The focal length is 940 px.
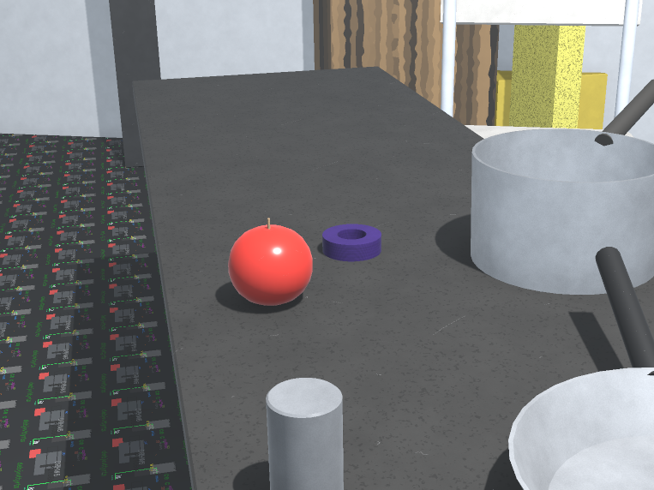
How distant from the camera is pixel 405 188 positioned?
1239mm

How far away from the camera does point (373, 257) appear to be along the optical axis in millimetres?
1015

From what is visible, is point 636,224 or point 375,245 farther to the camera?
point 375,245

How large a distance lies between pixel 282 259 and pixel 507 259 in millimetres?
231

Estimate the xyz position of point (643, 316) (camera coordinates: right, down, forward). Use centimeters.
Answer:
(25.1, 5.7, 74.8)

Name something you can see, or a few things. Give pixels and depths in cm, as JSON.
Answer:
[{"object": "cylinder", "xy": [305, 443], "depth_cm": 58.4}, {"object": "pot", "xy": [569, 216], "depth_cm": 88.9}]

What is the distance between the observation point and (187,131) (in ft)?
5.030

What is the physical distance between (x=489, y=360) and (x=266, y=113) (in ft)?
3.065

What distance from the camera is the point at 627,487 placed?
0.624 m

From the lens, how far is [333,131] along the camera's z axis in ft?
4.977

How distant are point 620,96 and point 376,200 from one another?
1.057 m

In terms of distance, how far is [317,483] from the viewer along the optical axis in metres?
0.596

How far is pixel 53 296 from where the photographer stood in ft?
7.958

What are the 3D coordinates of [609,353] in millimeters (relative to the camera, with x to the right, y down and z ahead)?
(242, 93, 806)

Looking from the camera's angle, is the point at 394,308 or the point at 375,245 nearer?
the point at 394,308

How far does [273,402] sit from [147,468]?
3.934 feet

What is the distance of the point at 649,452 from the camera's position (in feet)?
2.168

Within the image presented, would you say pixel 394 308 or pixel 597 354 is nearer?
pixel 597 354
